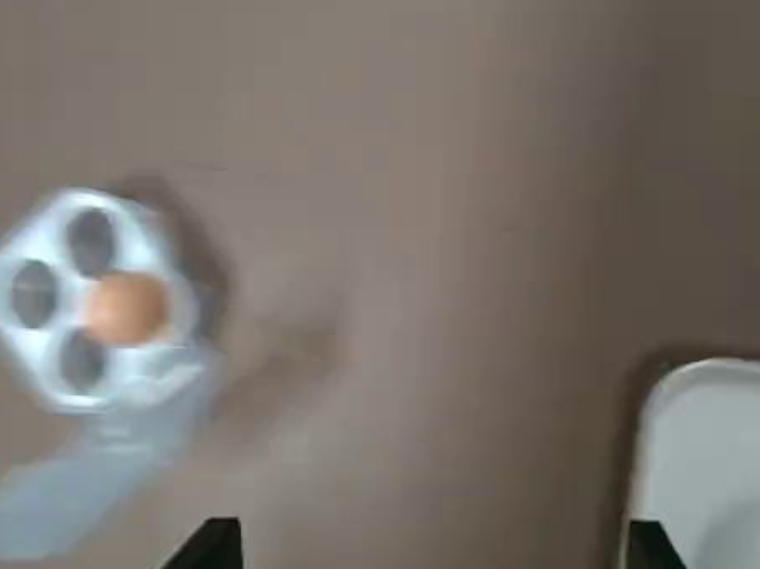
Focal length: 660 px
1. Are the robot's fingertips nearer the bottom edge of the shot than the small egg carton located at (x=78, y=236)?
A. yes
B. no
A
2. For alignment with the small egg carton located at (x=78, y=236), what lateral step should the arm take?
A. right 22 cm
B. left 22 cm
B
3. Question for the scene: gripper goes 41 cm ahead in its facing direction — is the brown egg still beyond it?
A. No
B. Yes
A
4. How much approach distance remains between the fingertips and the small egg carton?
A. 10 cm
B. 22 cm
B
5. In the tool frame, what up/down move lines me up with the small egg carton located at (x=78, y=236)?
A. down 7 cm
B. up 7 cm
B
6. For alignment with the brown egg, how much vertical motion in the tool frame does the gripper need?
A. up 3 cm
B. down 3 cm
A
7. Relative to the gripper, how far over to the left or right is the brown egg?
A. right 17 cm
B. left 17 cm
B
